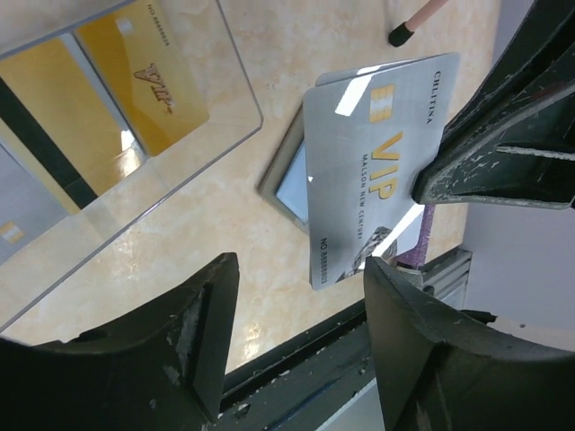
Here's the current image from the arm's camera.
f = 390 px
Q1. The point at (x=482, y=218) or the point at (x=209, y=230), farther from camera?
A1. I think the point at (x=482, y=218).

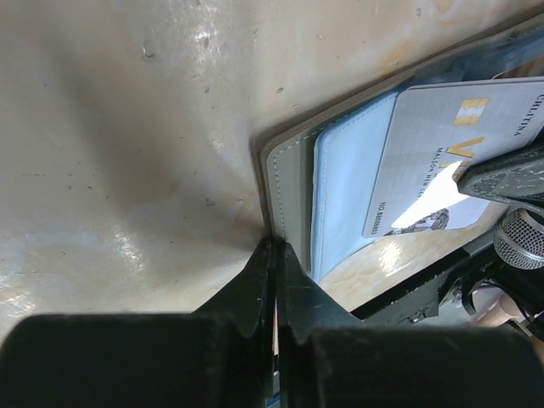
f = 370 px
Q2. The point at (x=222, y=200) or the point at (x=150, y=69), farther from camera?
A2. I think the point at (x=222, y=200).

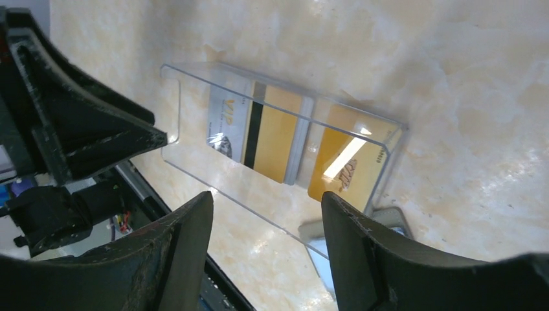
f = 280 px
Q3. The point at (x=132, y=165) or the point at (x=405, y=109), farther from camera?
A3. I think the point at (x=132, y=165).

